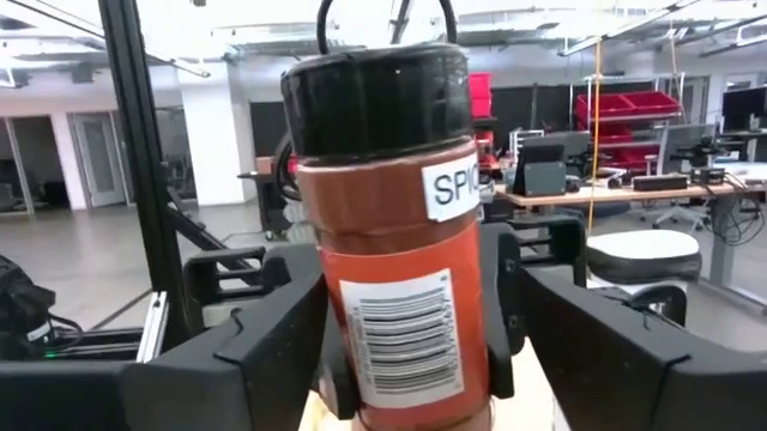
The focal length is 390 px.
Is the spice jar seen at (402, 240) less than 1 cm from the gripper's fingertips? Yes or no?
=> no
